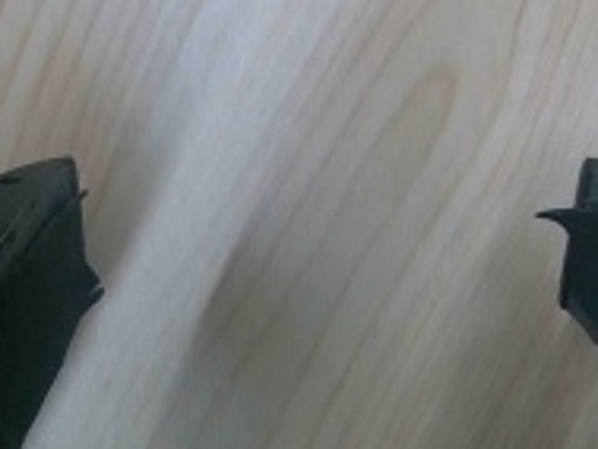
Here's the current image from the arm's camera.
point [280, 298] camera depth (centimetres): 12.3
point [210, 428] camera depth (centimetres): 12.1
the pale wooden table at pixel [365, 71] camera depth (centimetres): 12.6
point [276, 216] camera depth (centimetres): 12.5
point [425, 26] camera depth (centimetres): 12.5
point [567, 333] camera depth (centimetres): 11.4
